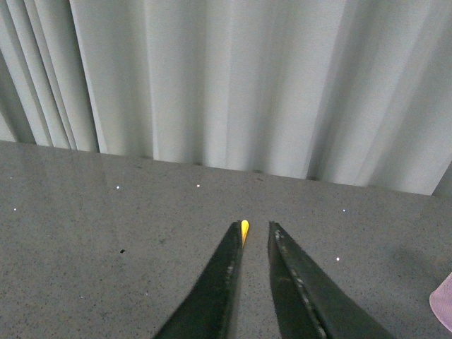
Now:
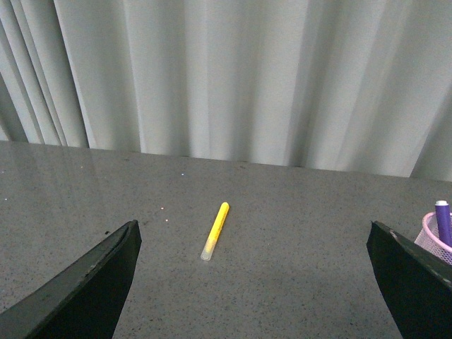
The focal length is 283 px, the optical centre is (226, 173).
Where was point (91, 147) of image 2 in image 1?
[102, 152]
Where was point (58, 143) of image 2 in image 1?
[68, 146]
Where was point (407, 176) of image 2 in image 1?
[429, 194]
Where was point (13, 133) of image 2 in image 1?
[20, 134]
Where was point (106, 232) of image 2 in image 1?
[122, 251]
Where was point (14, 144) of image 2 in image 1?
[21, 146]
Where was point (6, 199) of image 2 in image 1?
[15, 209]
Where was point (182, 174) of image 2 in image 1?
[198, 186]
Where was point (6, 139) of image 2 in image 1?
[13, 140]
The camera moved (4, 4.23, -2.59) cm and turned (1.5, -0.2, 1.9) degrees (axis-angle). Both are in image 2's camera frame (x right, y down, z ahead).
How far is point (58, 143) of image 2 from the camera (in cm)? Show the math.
Match in image 1: (68, 146)
Lens distortion: small
Corrected for the turn = (68, 146) rotated by (-1.5, 0.2, -1.9) degrees = (69, 159)
Parallax in y = 159 - 143 = 16 px
Pixels from centre = 159 - 173 = -14 px
Depth = (focal length * move down - pixels from centre * move ahead) / parallax = (283 * 4.23 - (-14) * (-2.59)) / 16 = (1197.09 - 36.26) / 16 = 1160.83 / 16 = 72.6 cm
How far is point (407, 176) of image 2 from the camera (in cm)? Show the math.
Match in image 1: (429, 194)
Lens distortion: small
Corrected for the turn = (429, 194) rotated by (-1.5, 0.2, -1.9) degrees = (432, 195)
Parallax in x = 432 - 407 = 25 px
Pixels from centre = 432 - 226 = 206 px
Depth = (focal length * move right - pixels from centre * move ahead) / parallax = (283 * 4 - 206 * (-2.59)) / 25 = (1132 - (-533.54)) / 25 = 1665.54 / 25 = 66.6 cm
